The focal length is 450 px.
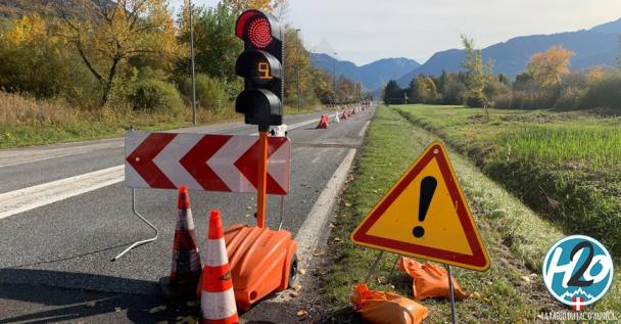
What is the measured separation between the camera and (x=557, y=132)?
14.9m

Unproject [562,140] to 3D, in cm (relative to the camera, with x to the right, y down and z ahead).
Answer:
(713, -61, 1270)

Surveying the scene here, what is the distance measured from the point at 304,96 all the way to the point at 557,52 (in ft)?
142

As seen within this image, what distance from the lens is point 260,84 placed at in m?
3.72

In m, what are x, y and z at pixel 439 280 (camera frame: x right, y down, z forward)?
(1.05, 0.96, 3.65)

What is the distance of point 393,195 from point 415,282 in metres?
0.87

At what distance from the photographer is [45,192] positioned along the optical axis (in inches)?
280

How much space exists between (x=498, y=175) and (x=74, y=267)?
34.9 ft

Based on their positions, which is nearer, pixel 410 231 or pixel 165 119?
pixel 410 231

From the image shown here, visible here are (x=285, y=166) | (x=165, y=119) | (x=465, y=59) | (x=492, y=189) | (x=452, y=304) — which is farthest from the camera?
(x=465, y=59)

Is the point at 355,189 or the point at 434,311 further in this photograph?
the point at 355,189

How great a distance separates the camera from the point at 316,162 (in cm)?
1127

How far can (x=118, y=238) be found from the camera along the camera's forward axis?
496 centimetres

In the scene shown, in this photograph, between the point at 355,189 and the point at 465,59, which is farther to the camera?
the point at 465,59

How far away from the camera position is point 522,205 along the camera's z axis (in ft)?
29.3

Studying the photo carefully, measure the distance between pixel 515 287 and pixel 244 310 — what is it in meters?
2.29

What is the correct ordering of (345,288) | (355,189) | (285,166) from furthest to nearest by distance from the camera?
(355,189), (285,166), (345,288)

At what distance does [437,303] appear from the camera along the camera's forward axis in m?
3.45

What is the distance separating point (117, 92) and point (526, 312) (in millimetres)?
27823

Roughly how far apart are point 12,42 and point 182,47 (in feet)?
30.4

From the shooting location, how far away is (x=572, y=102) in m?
44.8

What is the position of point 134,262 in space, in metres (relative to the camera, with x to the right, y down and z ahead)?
(-1.68, 0.95, 4.28)

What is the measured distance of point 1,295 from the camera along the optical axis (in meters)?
3.51
